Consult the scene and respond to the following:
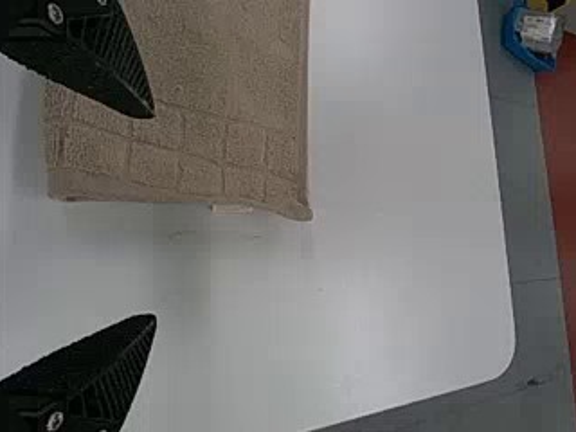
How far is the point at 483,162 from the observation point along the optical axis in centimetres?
38.9

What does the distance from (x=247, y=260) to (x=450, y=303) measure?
7.76 inches

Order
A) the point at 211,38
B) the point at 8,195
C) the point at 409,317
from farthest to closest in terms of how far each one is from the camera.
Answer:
the point at 409,317, the point at 211,38, the point at 8,195

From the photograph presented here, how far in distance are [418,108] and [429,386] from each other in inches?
9.76

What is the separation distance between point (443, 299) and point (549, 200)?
5.979 feet

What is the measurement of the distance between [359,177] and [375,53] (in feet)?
0.387

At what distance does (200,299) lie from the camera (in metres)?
0.256

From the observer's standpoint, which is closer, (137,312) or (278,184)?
(137,312)

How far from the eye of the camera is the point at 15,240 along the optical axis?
0.219 m

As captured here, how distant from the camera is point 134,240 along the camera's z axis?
0.243 meters

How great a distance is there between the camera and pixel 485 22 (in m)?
1.747

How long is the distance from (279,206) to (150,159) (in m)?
0.089

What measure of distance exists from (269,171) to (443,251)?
18.1 centimetres

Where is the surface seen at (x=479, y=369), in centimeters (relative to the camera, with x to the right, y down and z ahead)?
(17.8, 14.3, 35.1)

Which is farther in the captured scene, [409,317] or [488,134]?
[488,134]

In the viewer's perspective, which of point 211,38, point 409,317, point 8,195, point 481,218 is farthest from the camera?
point 481,218

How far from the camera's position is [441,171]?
1.189 feet

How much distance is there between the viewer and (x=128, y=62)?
15.1 cm

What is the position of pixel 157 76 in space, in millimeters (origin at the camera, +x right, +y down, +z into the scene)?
(-85, -91, 260)

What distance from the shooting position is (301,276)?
0.943ft

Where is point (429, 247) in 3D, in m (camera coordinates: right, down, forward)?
(0.127, 0.028, 0.344)

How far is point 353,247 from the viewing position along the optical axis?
0.310 m

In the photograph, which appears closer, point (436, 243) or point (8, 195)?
point (8, 195)
